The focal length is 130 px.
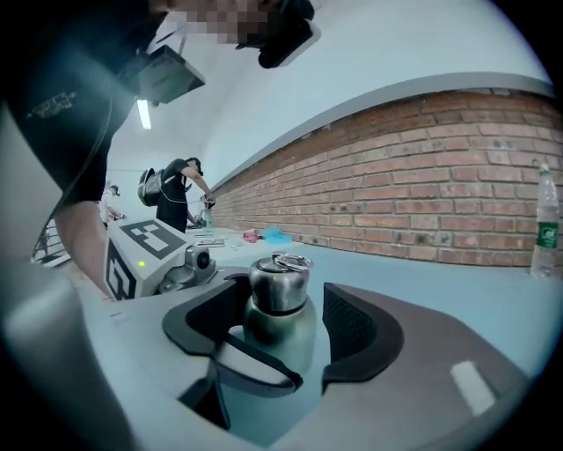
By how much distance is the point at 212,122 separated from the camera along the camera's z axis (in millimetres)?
2196

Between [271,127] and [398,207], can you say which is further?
[271,127]

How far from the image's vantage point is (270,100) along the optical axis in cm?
80.8

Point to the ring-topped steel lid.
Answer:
[280,284]

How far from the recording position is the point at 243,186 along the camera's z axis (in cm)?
137.6

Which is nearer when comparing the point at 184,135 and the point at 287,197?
the point at 287,197

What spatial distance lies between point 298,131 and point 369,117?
0.371 m

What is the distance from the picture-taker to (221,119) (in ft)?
5.926

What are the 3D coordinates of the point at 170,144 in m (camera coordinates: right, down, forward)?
(-2.946, -2.138, 2.667)

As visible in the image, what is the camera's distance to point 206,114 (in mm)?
1946

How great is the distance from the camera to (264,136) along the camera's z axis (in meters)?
0.868

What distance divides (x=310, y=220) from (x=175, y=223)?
3.733 feet

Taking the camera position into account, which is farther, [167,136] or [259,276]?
[167,136]

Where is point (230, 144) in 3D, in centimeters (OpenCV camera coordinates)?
(-59.4, -95.8, 139.7)

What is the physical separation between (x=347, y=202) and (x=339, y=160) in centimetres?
21.8

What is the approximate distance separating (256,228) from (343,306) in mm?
1147

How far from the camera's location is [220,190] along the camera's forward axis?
1955 mm

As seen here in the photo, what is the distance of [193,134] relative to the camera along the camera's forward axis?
8.060ft
